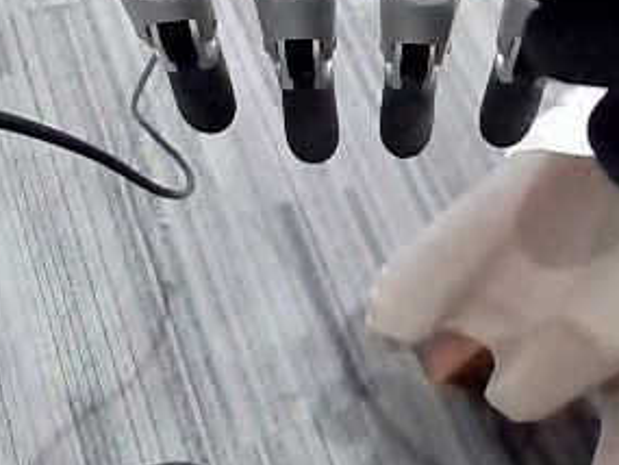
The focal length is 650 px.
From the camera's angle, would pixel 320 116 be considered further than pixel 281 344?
No

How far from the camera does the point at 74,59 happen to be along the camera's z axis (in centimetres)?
71.2

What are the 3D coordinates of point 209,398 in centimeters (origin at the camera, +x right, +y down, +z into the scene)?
(-8.3, 14.4, 59.6)

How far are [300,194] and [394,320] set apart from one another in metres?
0.161

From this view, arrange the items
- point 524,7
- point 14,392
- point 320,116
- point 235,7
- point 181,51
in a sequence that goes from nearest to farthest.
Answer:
point 524,7 < point 181,51 < point 320,116 < point 14,392 < point 235,7

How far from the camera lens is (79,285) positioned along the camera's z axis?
629mm

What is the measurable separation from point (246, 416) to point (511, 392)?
0.230m

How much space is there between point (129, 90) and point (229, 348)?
28.3cm

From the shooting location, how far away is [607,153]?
63 millimetres

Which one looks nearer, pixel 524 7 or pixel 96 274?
pixel 524 7

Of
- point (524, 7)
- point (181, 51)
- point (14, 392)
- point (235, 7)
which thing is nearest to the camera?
point (524, 7)

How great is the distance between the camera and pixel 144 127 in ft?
2.267

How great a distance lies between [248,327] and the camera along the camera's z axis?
0.622 m

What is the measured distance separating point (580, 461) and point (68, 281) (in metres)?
0.493

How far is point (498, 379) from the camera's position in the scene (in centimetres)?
53.3

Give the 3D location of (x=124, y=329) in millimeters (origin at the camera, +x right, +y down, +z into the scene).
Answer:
(-157, 85, 616)

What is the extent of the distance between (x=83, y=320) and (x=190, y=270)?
0.314 feet

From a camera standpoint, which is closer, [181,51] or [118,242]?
[181,51]

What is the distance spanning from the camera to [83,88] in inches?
27.57

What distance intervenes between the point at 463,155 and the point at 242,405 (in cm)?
34.4

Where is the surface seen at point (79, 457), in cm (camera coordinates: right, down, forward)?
(-17.9, 18.1, 57.3)

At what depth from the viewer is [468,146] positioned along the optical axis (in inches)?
27.89

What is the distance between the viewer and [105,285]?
63.1 centimetres
